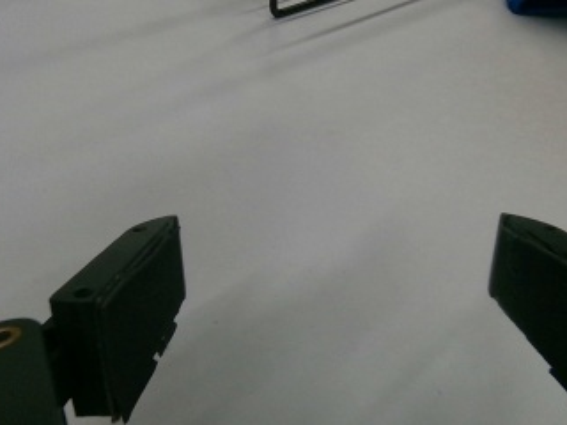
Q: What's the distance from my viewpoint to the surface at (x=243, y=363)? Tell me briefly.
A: Its depth is about 11.8 centimetres.
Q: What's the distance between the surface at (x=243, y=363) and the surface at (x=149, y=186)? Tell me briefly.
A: It comes to 7.8 centimetres.
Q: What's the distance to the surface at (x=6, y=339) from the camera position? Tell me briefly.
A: I'd estimate 6.2 centimetres.
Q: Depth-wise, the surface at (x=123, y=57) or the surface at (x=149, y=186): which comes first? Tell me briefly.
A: I'd say the surface at (x=149, y=186).
